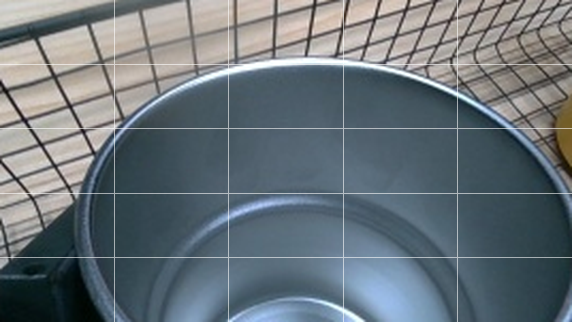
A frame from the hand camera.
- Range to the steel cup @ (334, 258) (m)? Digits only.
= 0.128
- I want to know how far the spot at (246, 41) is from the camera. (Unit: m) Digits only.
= 0.217
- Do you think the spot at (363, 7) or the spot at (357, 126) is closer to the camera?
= spot at (357, 126)
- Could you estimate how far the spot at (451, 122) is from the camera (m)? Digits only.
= 0.090
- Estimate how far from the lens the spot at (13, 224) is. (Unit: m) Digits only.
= 0.157
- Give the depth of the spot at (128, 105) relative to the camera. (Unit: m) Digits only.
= 0.190
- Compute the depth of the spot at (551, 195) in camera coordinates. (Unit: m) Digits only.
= 0.075
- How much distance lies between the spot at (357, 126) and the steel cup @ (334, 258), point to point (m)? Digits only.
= 0.044
